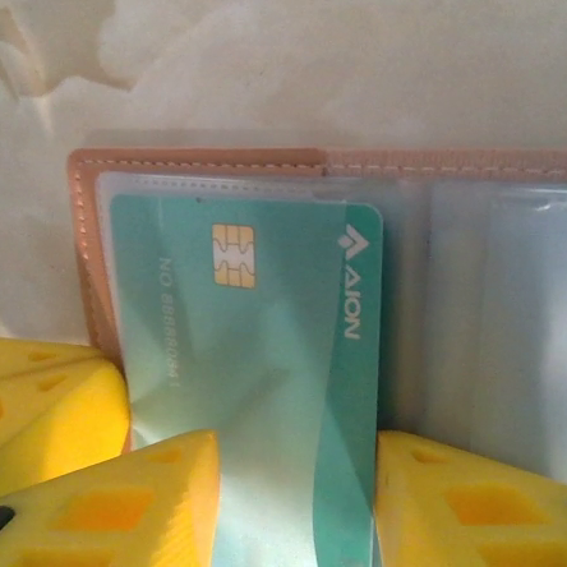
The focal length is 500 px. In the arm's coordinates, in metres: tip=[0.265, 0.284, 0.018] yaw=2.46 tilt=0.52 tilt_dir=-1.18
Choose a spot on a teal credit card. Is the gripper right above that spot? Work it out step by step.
Teal credit card: at (256, 325)
Where the gripper would land: (297, 455)
Error right in the picture ≈ -0.007 m
Error up in the picture ≈ 0.025 m
Picture right, in the arm's axes = (cos(yaw), sin(yaw)) = (cos(2.46), sin(2.46)) = (-0.777, 0.630)
Picture up, in the arm's axes = (-sin(yaw), cos(yaw)) = (-0.630, -0.777)
Move = error right · picture right + error up · picture up = -0.007 · (-0.777, 0.630) + 0.025 · (-0.630, -0.777) = (-0.010, -0.024) m
New position = tip + move = (0.265, 0.284) + (-0.010, -0.024) = (0.255, 0.260) m
Length of the move = √((-0.010)² + (-0.024)²) = 0.026 m
Lined up (within 0.02 m)? 0.026 ≥ 0.02, so no
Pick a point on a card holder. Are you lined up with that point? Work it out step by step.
Card holder: at (204, 161)
Where the gripper would land: (297, 455)
Error right in the picture ≈ -0.024 m
Error up in the picture ≈ 0.053 m
Picture right, in the arm's axes = (cos(yaw), sin(yaw)) = (cos(2.46), sin(2.46)) = (-0.777, 0.630)
Picture up, in the arm's axes = (-sin(yaw), cos(yaw)) = (-0.630, -0.777)
Move = error right · picture right + error up · picture up = -0.024 · (-0.777, 0.630) + 0.053 · (-0.630, -0.777) = (-0.015, -0.056) m
New position = tip + move = (0.265, 0.284) + (-0.015, -0.056) = (0.250, 0.228) m
Length of the move = √((-0.015)² + (-0.056)²) = 0.058 m
Lined up (within 0.02 m)? 0.058 ≥ 0.02, so no
